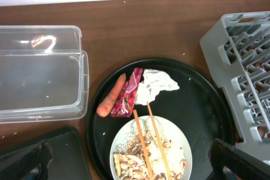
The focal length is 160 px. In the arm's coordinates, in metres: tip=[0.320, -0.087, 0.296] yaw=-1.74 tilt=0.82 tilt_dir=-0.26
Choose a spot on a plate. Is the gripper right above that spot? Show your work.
Plate: at (184, 142)
Going straight down, the gripper lands at: (118, 150)
Offset right in the picture ≈ 0.154 m
Offset up in the picture ≈ 0.017 m
Picture right, in the arm's axes = (cos(yaw), sin(yaw)) = (cos(-1.74), sin(-1.74)) = (-0.168, -0.986)
Picture up, in the arm's axes = (-sin(yaw), cos(yaw)) = (0.986, -0.168)
Move = offset right × picture right + offset up × picture up = 0.154 × (-0.168, -0.986) + 0.017 × (0.986, -0.168) = (-0.009, -0.155) m
Target = tip + move = (0.320, -0.087) + (-0.009, -0.155) = (0.311, -0.242) m
Distance to move = √((-0.009)² + (-0.155)²) = 0.155 m
Lined up (within 0.02 m)? 0.155 ≥ 0.02, so no
